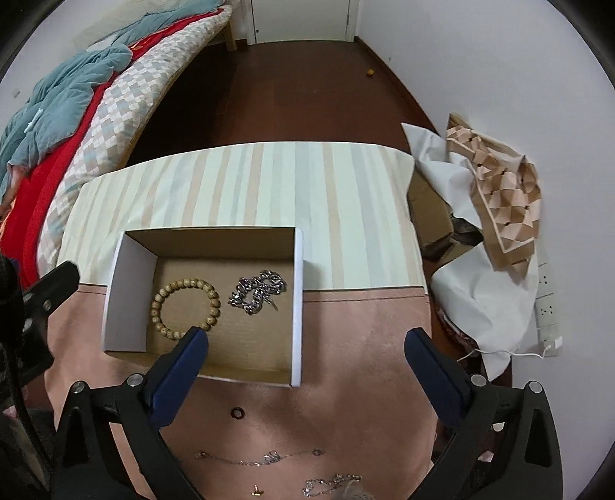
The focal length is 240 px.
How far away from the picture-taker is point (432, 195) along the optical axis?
60.4 centimetres

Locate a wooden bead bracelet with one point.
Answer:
[185,310]

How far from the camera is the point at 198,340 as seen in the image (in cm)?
9.0

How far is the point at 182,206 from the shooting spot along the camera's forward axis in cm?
27.4

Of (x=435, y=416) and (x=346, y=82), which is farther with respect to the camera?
(x=346, y=82)

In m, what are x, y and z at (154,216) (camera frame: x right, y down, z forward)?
(-0.202, -0.060, 0.267)

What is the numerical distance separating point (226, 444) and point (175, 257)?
21.8 centimetres

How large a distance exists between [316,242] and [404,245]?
0.340ft

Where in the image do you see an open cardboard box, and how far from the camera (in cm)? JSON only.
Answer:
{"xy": [131, 265], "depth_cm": 19.5}

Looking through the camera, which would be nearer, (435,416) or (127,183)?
(435,416)

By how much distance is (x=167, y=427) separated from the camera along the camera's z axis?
0.184 m

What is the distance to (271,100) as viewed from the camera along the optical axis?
40.33 inches

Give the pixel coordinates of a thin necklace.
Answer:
(274, 457)

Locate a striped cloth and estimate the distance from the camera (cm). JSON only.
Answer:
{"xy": [269, 185], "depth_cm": 28.4}

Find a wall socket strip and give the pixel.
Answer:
[546,292]

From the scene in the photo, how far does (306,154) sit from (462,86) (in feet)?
2.821

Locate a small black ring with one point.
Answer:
[237, 412]

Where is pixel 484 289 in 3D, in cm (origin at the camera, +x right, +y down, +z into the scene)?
(49.4, 7.7, 51.4)

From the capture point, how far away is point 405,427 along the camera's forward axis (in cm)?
19.1

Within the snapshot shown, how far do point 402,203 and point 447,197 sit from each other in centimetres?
40.4

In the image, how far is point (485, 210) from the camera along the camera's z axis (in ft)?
1.745

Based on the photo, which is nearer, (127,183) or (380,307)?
(380,307)

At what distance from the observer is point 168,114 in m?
1.016
